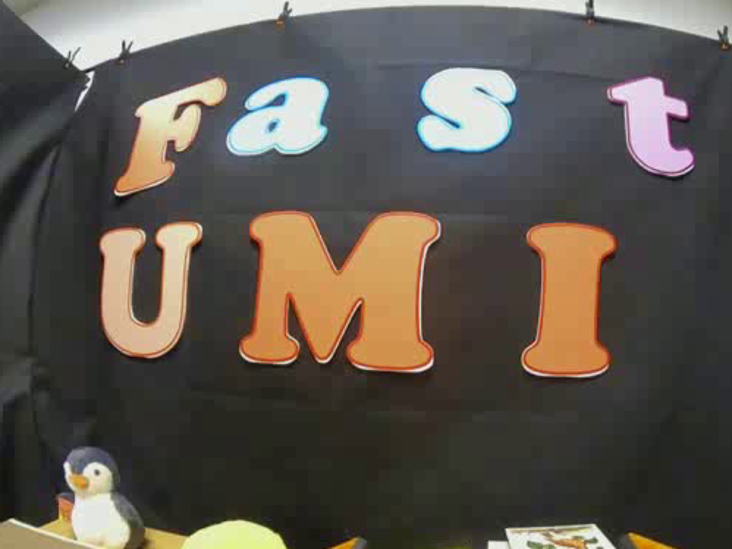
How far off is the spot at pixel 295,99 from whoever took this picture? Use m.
1.007 meters
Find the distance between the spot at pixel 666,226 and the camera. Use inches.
30.5 inches
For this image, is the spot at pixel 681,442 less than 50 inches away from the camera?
yes
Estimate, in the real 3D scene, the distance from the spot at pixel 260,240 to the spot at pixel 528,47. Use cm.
73.5 centimeters
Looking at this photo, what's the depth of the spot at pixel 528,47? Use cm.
92.8 centimeters
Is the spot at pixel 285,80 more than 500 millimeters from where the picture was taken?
yes
